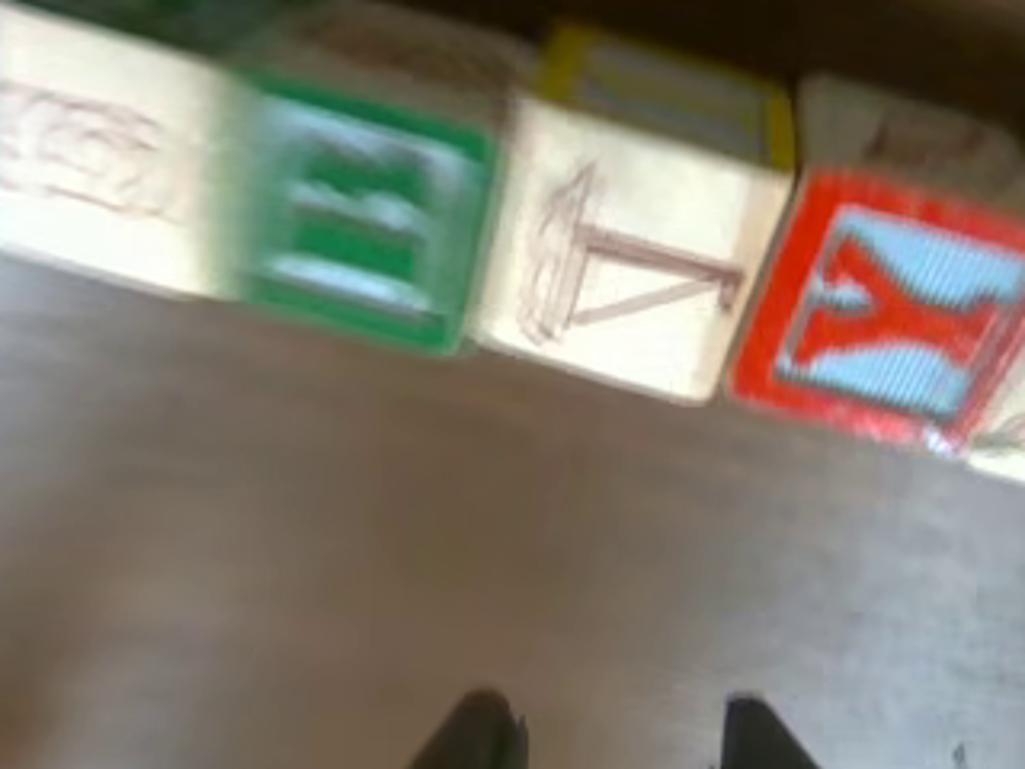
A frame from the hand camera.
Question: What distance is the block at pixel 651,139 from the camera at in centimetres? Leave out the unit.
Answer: 11.2

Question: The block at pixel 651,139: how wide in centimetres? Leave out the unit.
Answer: 3.0

